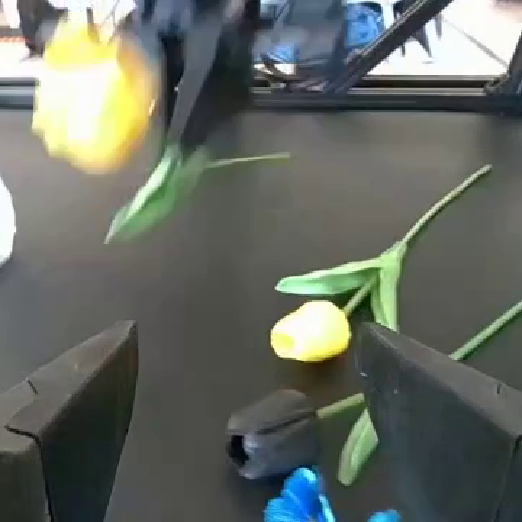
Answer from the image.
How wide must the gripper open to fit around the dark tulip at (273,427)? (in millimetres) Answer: 44 millimetres
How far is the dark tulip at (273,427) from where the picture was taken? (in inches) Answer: 8 inches
